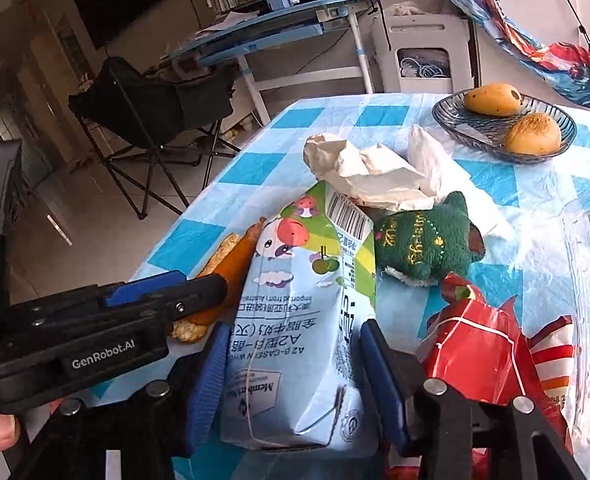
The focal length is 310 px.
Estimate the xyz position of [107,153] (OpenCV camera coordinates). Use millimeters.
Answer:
(-1634, -771, 2277)

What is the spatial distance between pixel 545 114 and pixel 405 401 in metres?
0.28

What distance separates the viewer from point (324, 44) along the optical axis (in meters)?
1.21

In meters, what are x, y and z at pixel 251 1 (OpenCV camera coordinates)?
(-0.199, -1.097, 1.098)

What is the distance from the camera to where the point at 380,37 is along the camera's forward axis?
922 millimetres

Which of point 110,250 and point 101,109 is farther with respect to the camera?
point 110,250

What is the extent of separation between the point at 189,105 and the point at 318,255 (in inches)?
38.03

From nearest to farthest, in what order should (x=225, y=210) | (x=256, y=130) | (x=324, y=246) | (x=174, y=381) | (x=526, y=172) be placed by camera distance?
1. (x=174, y=381)
2. (x=324, y=246)
3. (x=526, y=172)
4. (x=225, y=210)
5. (x=256, y=130)

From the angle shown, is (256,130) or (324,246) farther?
(256,130)

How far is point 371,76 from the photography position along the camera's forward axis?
112.4cm

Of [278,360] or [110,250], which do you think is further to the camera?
[110,250]

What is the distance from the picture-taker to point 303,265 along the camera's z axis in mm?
126

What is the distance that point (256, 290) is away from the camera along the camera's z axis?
0.12 meters

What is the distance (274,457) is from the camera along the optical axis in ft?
0.37

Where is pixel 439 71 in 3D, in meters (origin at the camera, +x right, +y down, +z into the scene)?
(0.528, -0.625, 0.923)

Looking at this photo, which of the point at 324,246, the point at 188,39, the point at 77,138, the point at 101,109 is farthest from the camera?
the point at 77,138

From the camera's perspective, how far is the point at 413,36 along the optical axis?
2.828ft

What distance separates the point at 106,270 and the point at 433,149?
127.4 cm

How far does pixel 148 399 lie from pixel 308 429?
1.82 inches

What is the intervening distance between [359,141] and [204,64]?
113.1 cm

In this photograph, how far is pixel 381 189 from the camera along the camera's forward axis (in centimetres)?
15.4

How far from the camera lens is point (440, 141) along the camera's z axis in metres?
0.25

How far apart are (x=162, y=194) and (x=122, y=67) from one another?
0.74 metres
